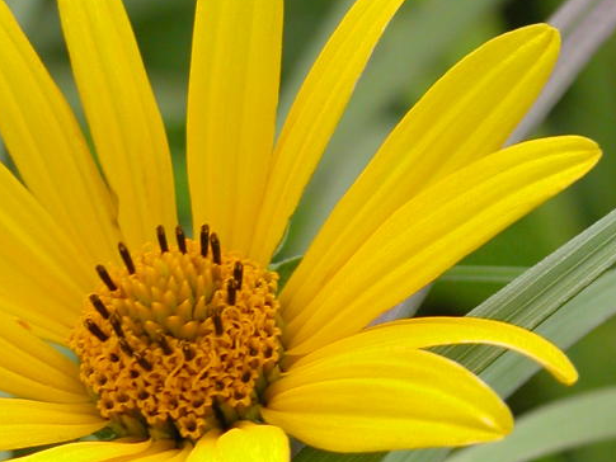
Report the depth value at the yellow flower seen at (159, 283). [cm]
I'd estimate 18.1 cm.
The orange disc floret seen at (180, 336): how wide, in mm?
Maybe 15 mm.
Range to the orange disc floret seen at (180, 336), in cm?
Depth: 17.7 cm.
